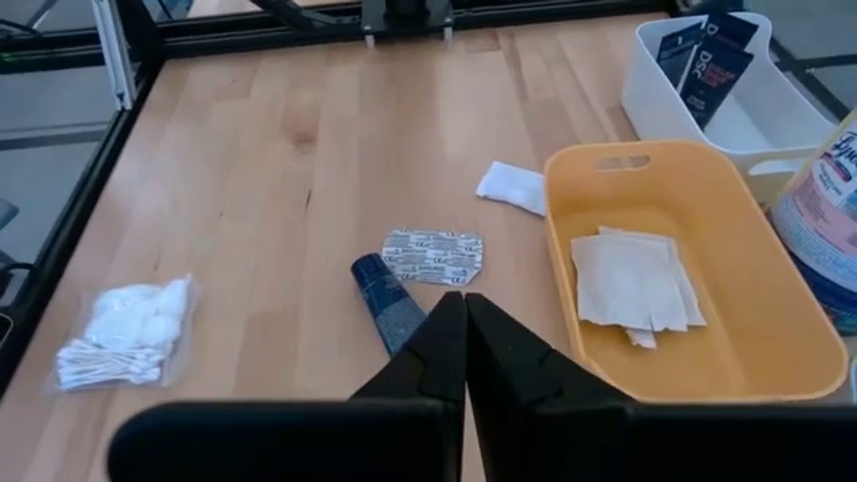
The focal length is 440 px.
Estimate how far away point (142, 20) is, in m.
0.571
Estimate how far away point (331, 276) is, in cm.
38.8
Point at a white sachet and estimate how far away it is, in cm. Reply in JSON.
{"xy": [510, 188], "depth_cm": 43.2}
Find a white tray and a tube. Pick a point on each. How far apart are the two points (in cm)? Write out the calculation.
White tray: pixel (750, 121), depth ≈ 46.4 cm
Tube: pixel (388, 307), depth ≈ 34.6 cm
Difference across the image ≈ 41.9 cm
Depth difference = 46.4 - 34.6 = 11.8 cm
Straight-line distance = √(difference across the image² + depth difference²) = √(41.9² + 11.8²) = 43.5 cm
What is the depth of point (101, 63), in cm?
60.7
